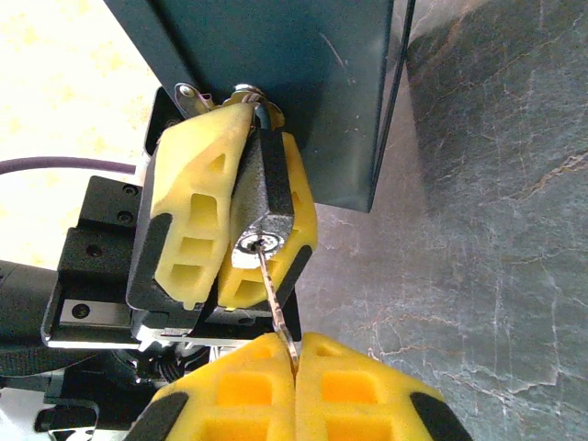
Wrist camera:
the spot at pixel 78,296 distance from lens (inches):
5.3
estimated depth of the spot at pixel 51,123 (inches):
23.0
the spot at pixel 537,192 depth (from camera) (inches):
4.9
